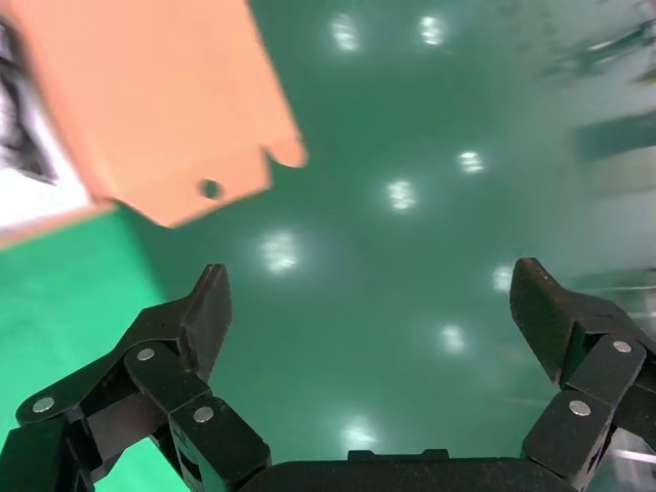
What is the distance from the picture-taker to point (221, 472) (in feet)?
0.232

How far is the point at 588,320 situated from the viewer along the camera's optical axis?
0.110 meters

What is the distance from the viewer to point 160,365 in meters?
0.097

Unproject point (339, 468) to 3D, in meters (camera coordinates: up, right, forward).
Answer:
(-0.034, 0.002, 0.067)

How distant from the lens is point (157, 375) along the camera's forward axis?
9.4 centimetres

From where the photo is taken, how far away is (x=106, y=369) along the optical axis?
3.91 inches

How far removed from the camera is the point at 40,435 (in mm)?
80

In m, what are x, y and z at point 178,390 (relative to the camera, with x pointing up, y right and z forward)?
(-0.029, -0.030, 0.090)

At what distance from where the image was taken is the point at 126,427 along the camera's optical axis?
10.1 cm

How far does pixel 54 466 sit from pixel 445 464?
6.4 centimetres

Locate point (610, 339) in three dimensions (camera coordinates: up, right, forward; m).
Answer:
(-0.021, 0.065, 0.099)

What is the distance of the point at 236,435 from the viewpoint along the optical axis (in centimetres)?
7.8

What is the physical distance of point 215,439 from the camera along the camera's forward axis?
7.7cm
